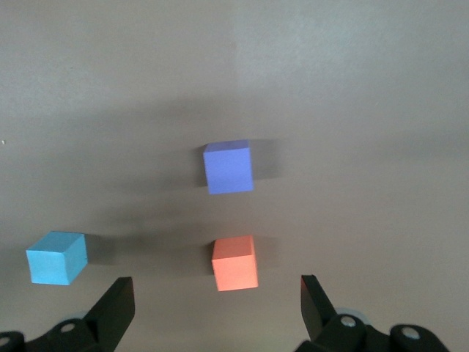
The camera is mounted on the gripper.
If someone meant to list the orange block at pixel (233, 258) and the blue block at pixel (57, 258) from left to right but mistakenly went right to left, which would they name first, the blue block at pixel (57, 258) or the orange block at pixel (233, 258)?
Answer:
the orange block
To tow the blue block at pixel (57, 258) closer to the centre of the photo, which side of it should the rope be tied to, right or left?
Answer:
right
